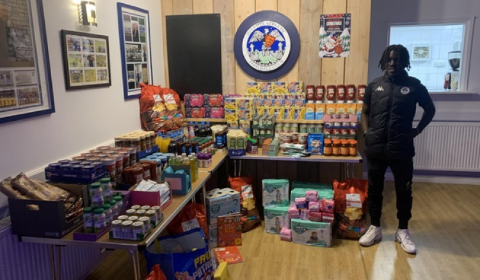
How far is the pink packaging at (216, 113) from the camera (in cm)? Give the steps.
Edge pixels: (205, 112), (224, 112)
True span ≈ 20.9 cm
Apparent span = 224 - 205 = 19 px
Focal length ≈ 380 px
Depth = focal length × true span / apparent span = 380 × 20.9 / 19 = 418.0 cm
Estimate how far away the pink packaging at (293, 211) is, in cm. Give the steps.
Edge pixels: (293, 202), (293, 218)
True span ≈ 14.3 cm
Apparent span = 218 - 202 = 16 px
Depth = focal length × true span / apparent span = 380 × 14.3 / 16 = 339.6 cm
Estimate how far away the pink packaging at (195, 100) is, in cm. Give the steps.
Edge pixels: (183, 100), (203, 100)
True span ≈ 22.2 cm
Apparent span = 203 - 183 = 20 px
Depth = focal length × true span / apparent span = 380 × 22.2 / 20 = 421.8 cm
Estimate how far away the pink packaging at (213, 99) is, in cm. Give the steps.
Edge pixels: (203, 100), (223, 100)
True span ≈ 21.9 cm
Apparent span = 223 - 203 = 20 px
Depth = focal length × true span / apparent span = 380 × 21.9 / 20 = 416.1 cm
